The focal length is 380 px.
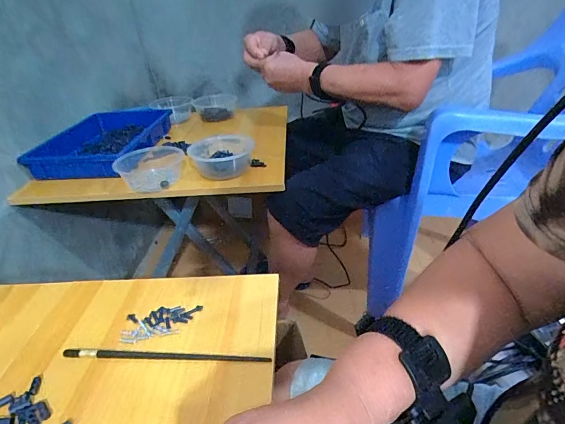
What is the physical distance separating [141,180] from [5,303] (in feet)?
1.086

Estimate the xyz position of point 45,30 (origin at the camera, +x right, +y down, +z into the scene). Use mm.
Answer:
(-483, -370, 769)

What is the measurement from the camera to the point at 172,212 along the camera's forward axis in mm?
944

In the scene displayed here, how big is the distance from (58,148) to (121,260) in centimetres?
49.0

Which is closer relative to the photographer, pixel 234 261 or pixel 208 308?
pixel 208 308

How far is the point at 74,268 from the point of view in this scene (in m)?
0.902

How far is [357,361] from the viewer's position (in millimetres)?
250

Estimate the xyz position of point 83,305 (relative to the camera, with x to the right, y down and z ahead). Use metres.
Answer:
(-0.249, 0.117, 0.473)

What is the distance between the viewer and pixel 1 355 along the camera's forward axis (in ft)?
1.338

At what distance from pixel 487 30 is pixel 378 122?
0.242 metres

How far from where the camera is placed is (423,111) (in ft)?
2.352

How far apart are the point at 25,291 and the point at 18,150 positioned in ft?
1.288

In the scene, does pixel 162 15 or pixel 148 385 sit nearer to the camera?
pixel 148 385

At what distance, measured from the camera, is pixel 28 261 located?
785mm

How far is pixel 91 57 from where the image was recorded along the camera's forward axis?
3.112 feet

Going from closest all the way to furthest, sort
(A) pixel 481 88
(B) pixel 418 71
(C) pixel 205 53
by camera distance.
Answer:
(B) pixel 418 71 < (A) pixel 481 88 < (C) pixel 205 53

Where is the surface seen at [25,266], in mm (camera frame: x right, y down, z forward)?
(-529, 113, 778)

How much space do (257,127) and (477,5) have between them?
542mm

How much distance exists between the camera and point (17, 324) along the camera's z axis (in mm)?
451

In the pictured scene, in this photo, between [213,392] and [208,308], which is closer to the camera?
[213,392]

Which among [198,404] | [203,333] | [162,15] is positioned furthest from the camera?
[162,15]

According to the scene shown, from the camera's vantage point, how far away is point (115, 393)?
371mm

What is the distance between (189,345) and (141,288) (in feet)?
0.413
